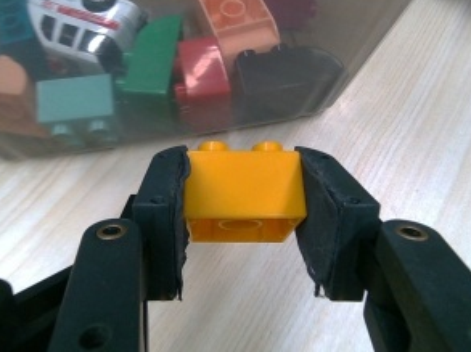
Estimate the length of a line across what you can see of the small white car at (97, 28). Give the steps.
Real span ≈ 2.8 cm
Endpoints: (29, 13), (134, 37)
Span in pixels = √((134 − 29)² + (37 − 13)²) = 108 px
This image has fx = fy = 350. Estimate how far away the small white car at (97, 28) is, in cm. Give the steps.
Depth = focal length × real span / span in pixels = 350 × 2.8 / 108 = 9.1 cm
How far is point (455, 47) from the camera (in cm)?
20.8
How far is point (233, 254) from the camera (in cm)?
15.5
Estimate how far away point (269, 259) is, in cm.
15.4
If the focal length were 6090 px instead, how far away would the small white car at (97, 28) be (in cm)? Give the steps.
Depth = focal length × real span / span in pixels = 6090 × 2.8 / 108 = 157.9 cm
